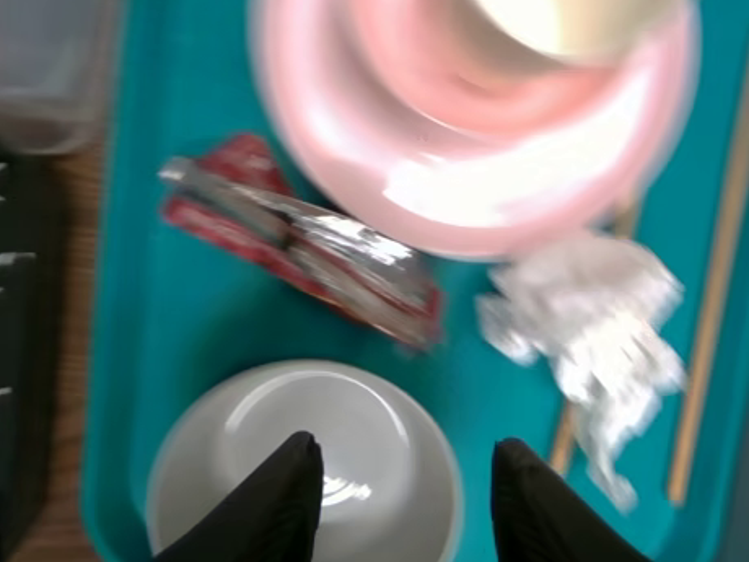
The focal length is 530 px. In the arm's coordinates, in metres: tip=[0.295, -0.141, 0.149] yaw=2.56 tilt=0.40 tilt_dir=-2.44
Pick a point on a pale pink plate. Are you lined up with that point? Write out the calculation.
Pale pink plate: pixel (474, 199)
Spot straight below the gripper: (367, 322)
Error right in the image: about 0.047 m
Error up in the image: about 0.056 m
Image right, in the arm's axes = (cos(yaw), sin(yaw)) = (cos(2.56), sin(2.56)) = (-0.836, 0.549)
Image up, in the arm's axes = (-sin(yaw), cos(yaw)) = (-0.549, -0.836)
Move = error right * image right + error up * image up = 0.047 * (-0.836, 0.549) + 0.056 * (-0.549, -0.836) = (-0.070, -0.021) m
New position = tip + move = (0.295, -0.141) + (-0.070, -0.021) = (0.225, -0.162) m
Distance to move = sqrt((-0.070)^2 + (-0.021)^2) = 0.073 m
Lined up (within 0.02 m)? 0.073 >= 0.02, so no
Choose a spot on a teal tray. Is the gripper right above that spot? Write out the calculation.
Teal tray: pixel (199, 320)
Spot straight below the gripper: (367, 322)
Error right in the image: about -0.076 m
Error up in the image: about 0.001 m
Image right, in the arm's axes = (cos(yaw), sin(yaw)) = (cos(2.56), sin(2.56)) = (-0.836, 0.549)
Image up, in the arm's axes = (-sin(yaw), cos(yaw)) = (-0.549, -0.836)
Move = error right * image right + error up * image up = -0.076 * (-0.836, 0.549) + 0.001 * (-0.549, -0.836) = (0.063, -0.043) m
New position = tip + move = (0.295, -0.141) + (0.063, -0.043) = (0.358, -0.184) m
Distance to move = sqrt(0.063^2 + (-0.043)^2) = 0.076 m
Lined up (within 0.02 m)? 0.076 >= 0.02, so no
